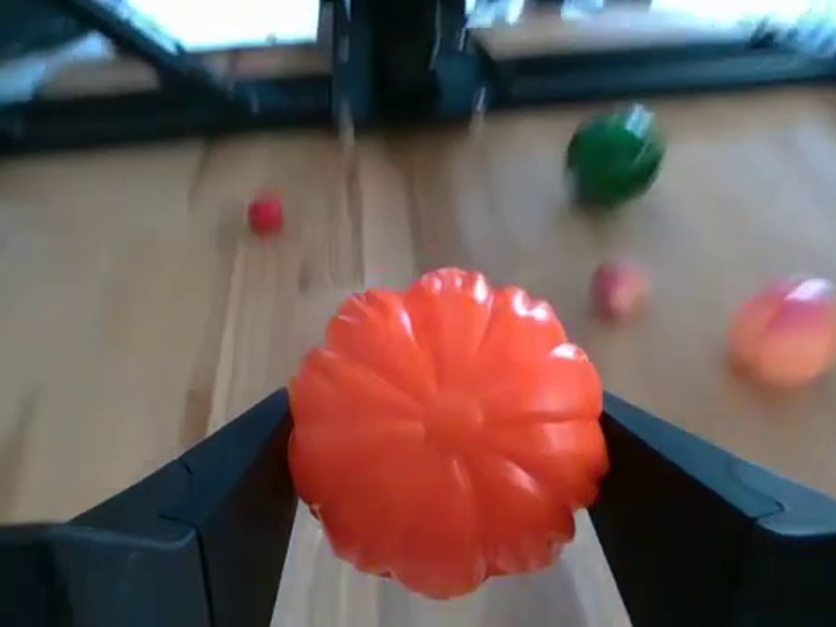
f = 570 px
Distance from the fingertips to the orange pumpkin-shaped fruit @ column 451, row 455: 2.8 centimetres.
